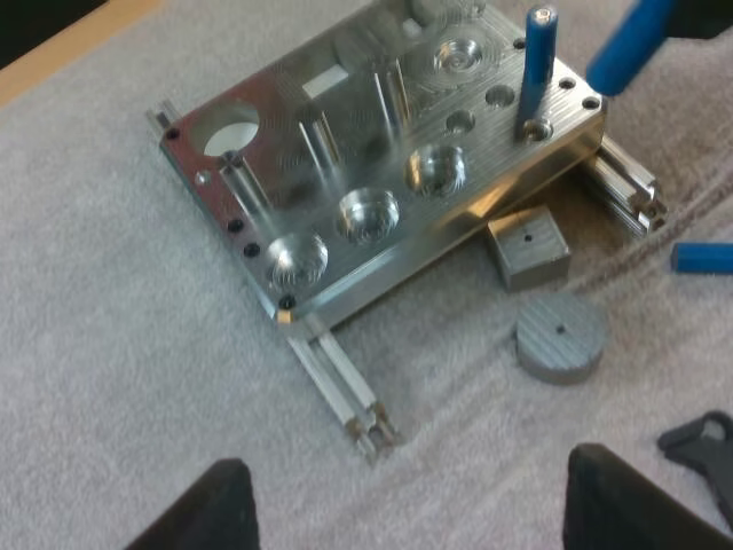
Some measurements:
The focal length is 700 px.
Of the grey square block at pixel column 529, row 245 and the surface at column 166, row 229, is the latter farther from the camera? yep
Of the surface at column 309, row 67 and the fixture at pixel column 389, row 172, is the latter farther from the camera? nope
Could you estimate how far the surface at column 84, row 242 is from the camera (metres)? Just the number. 0.522
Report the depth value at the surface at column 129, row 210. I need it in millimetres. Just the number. 529
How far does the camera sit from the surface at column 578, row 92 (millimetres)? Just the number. 439
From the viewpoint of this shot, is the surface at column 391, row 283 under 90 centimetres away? yep
